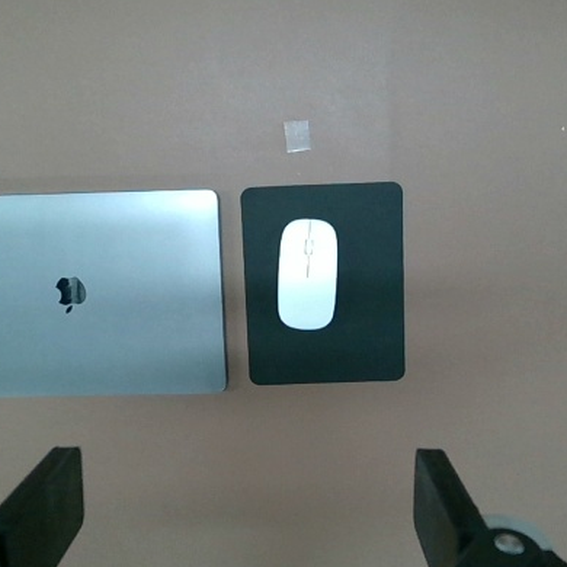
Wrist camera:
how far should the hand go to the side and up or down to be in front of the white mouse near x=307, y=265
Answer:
3.2 centimetres right; 0.9 centimetres up
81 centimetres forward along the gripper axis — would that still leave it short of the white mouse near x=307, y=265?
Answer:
no
